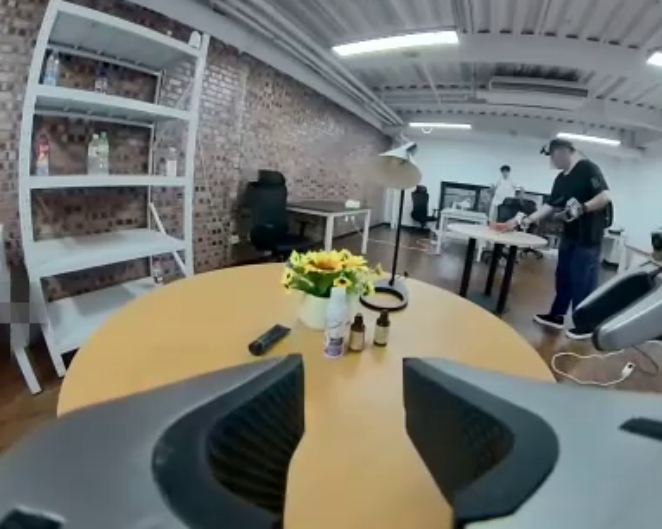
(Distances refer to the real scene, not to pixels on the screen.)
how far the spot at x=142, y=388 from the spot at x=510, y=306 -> around 302.2 cm
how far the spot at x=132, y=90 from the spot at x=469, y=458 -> around 253.1 cm
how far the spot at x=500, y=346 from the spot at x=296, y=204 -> around 302.1 cm
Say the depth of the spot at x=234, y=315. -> around 63.2 cm
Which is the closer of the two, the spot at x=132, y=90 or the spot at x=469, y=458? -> the spot at x=469, y=458
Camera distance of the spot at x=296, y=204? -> around 328.3 cm
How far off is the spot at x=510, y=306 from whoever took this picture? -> around 243.0 cm
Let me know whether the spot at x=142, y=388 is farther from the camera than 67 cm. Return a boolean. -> false
